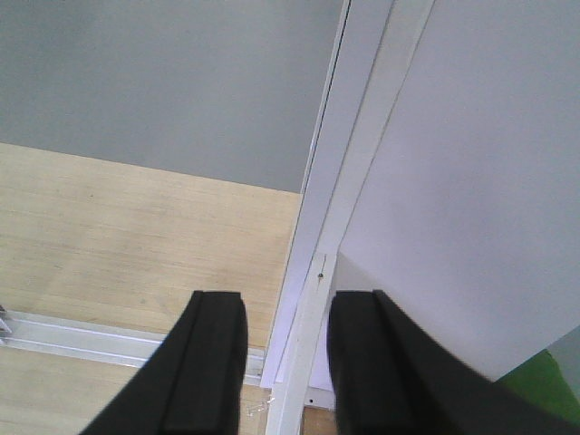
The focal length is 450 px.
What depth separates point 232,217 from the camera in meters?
1.332

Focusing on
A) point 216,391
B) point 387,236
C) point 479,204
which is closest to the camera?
point 216,391

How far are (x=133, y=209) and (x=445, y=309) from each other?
0.929 metres

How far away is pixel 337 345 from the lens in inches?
3.88

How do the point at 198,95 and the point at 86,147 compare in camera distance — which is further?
the point at 198,95

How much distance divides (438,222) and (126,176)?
1.077m

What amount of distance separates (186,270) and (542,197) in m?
0.915

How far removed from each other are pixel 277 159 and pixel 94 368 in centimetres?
84.9

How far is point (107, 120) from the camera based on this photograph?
1565 millimetres

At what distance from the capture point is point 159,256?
1.214 meters

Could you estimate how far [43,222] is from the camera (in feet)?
4.034

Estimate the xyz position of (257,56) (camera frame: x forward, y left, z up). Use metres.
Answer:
(1.916, 0.127, 0.623)

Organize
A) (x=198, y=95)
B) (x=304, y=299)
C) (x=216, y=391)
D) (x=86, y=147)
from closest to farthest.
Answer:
1. (x=216, y=391)
2. (x=304, y=299)
3. (x=86, y=147)
4. (x=198, y=95)

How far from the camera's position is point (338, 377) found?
9.7 centimetres

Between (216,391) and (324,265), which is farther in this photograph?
(324,265)

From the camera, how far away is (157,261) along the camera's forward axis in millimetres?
1203

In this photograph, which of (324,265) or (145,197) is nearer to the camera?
(324,265)

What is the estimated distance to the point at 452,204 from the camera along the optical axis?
50.9 centimetres

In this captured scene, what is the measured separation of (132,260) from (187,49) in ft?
3.447

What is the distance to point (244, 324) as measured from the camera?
0.365 ft

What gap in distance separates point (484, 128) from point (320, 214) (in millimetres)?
200

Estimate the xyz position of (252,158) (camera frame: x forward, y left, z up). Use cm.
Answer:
(154.2, 12.1, 15.5)

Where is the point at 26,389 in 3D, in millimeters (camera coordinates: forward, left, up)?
(965, 553, -395)
